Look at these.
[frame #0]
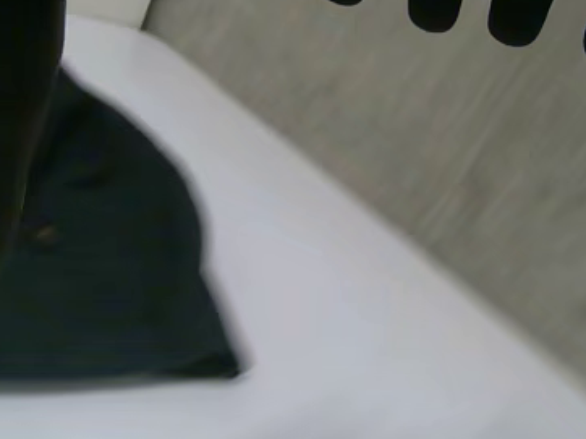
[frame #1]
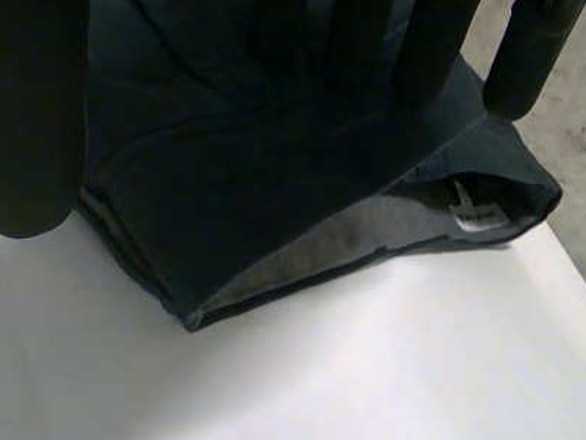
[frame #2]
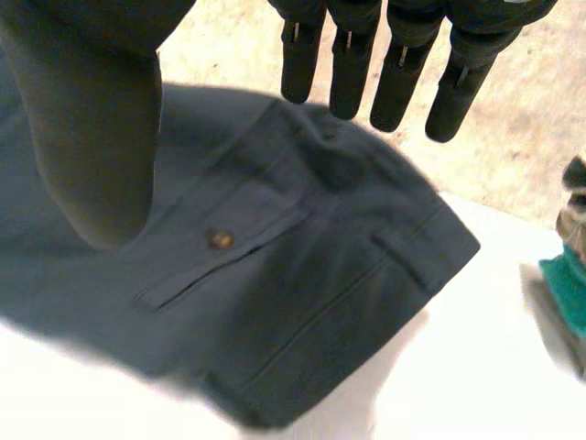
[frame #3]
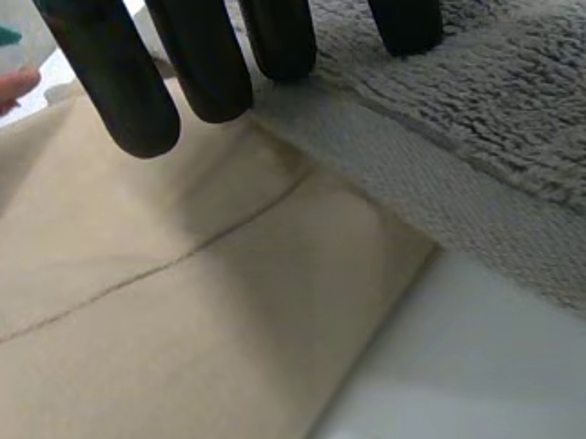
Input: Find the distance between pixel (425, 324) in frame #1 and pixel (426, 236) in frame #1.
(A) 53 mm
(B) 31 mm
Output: (A)
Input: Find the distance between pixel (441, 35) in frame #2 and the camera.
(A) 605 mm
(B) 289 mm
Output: (A)
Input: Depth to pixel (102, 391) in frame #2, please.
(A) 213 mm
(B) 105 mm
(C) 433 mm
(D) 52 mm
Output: (A)
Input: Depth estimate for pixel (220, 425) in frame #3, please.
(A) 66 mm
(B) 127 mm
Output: (B)
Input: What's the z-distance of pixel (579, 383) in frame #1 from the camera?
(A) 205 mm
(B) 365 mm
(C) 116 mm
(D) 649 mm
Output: (B)
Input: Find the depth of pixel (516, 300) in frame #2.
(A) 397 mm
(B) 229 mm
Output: (A)
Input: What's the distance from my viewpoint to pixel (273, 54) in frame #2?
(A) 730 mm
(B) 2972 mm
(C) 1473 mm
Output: (A)
